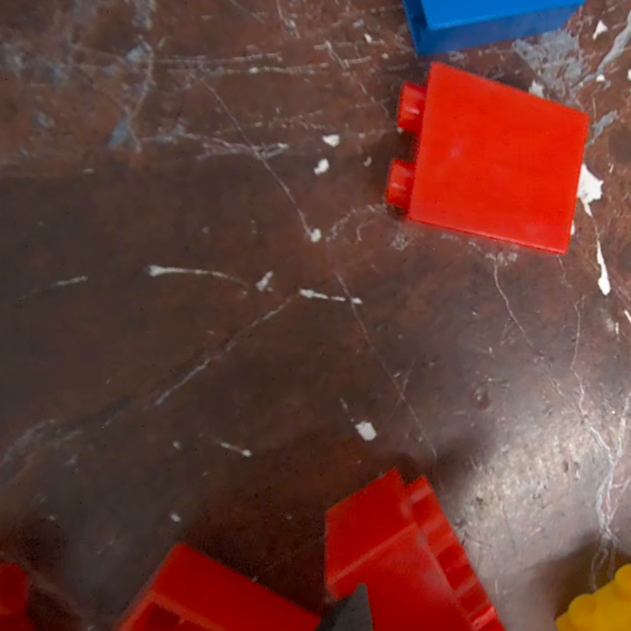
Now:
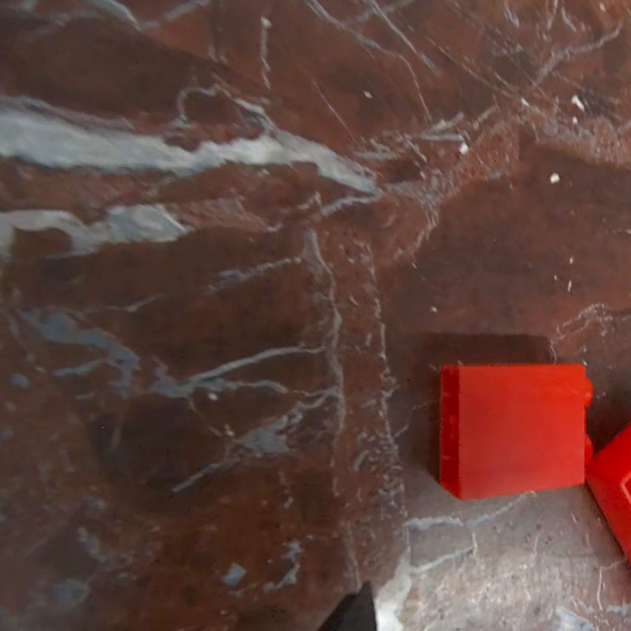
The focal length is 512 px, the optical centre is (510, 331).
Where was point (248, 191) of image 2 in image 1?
out of view
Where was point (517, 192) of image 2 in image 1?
out of view
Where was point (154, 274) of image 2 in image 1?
out of view
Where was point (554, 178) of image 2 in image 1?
out of view
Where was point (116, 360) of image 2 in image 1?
out of view
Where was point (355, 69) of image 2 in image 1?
out of view
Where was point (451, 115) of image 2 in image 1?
out of view
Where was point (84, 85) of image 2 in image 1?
out of view
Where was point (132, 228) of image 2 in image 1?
out of view
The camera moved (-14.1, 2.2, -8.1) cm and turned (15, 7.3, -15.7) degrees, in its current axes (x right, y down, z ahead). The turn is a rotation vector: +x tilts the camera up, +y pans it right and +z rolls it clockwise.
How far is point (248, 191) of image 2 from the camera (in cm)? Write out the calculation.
In image 1: out of view, so can't triangulate
Depth ≈ 12.2 cm
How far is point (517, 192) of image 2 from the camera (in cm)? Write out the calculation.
In image 1: out of view, so can't triangulate
Depth ≈ 15.5 cm
